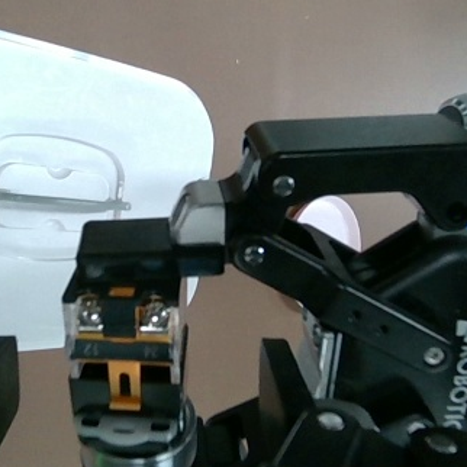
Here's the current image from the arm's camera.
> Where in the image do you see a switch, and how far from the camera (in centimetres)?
(129, 353), 15 cm
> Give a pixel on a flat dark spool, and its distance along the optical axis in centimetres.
flat dark spool not visible
